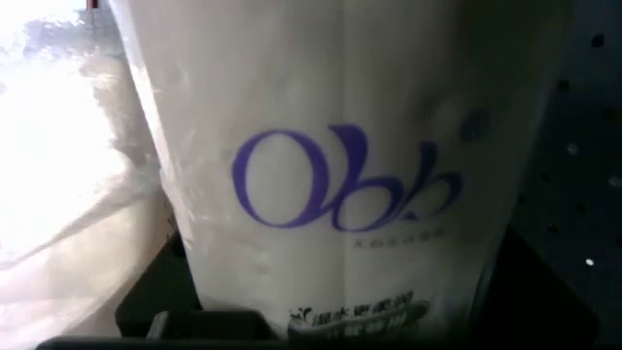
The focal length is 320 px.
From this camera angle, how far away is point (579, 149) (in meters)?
0.185

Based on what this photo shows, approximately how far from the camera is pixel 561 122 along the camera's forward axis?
190 mm

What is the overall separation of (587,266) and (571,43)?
13.2 cm

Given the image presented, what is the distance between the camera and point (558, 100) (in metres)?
0.188

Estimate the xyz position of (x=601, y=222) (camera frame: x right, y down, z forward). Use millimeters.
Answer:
(167, 29, 184)

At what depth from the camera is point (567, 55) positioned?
179 millimetres

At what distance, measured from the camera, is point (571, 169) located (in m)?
0.191

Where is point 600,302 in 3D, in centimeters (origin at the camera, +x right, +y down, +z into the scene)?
(17.5, 8.0, 19.4)

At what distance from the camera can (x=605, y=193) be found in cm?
17.9

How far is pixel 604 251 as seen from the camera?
0.607 ft

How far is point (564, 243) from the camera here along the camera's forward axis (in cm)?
20.4

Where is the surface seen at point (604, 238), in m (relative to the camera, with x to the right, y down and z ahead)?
(0.169, 0.039, 0.184)

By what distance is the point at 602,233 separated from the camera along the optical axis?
0.185m
